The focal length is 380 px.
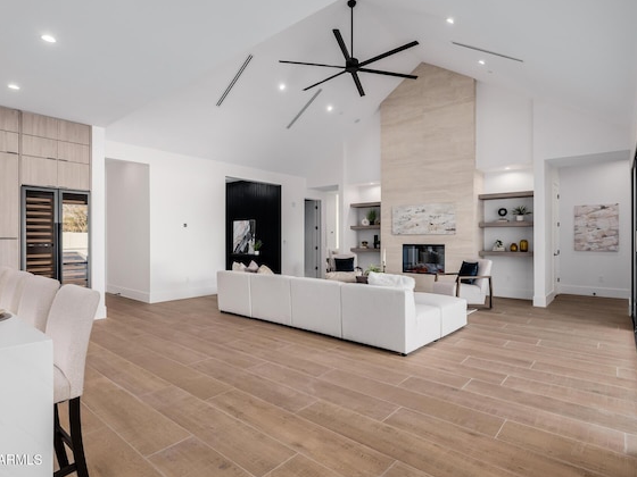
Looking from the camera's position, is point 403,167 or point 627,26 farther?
point 403,167

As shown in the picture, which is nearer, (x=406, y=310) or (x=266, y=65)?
(x=406, y=310)

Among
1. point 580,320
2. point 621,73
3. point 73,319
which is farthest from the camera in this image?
point 580,320

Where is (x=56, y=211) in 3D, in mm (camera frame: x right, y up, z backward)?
(-3590, 365, -5256)

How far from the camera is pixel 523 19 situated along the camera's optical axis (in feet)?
11.7

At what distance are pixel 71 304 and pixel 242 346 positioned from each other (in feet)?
7.95

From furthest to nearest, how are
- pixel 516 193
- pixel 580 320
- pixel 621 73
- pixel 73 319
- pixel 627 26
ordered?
1. pixel 516 193
2. pixel 580 320
3. pixel 621 73
4. pixel 627 26
5. pixel 73 319

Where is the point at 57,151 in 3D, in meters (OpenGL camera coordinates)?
(-3.58, 1.19, -5.27)

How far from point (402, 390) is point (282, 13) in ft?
10.2

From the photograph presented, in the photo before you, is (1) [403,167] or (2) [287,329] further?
(1) [403,167]

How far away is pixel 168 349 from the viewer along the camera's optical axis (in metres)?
4.04

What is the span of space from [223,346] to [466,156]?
5.74 m

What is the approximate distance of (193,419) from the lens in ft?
8.10

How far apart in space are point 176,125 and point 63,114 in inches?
69.4

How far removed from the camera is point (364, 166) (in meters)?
8.98

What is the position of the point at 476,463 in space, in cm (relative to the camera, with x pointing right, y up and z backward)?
(82, -117, -195)

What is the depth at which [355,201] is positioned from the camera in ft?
31.2

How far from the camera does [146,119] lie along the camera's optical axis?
6.18 m

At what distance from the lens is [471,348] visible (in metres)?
3.98

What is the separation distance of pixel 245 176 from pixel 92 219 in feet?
11.9

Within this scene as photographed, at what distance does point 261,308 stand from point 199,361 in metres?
1.64

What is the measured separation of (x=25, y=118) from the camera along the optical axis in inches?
197

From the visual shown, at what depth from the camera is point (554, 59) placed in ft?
13.6
